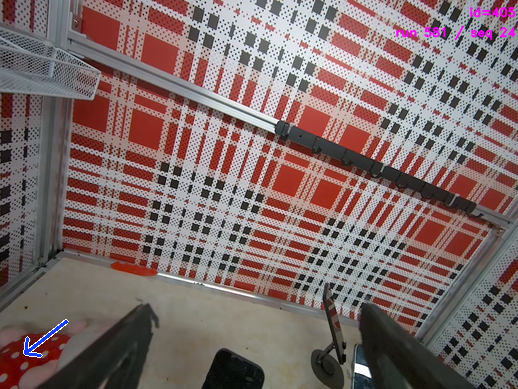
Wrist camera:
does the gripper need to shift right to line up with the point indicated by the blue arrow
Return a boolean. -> false
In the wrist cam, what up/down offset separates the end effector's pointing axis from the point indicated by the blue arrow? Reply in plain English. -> Relative to where the jaws point in the wrist view, the point indicated by the blue arrow is 23.4 centimetres down.
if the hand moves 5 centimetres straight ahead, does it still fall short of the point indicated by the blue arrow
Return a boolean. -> true
